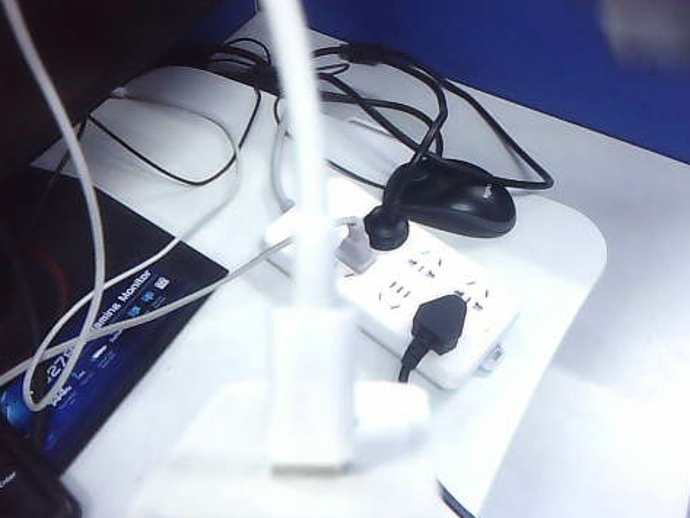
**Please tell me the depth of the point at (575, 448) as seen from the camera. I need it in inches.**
Approx. 19.2 in.

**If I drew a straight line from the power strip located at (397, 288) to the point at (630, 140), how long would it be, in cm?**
Approx. 39.2 cm.

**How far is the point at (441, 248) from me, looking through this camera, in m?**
Approx. 0.501 m.

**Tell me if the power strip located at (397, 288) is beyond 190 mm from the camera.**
Yes.

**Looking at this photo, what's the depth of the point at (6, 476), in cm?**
Approx. 37.1 cm.

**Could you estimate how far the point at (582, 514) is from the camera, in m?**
Approx. 0.459 m.

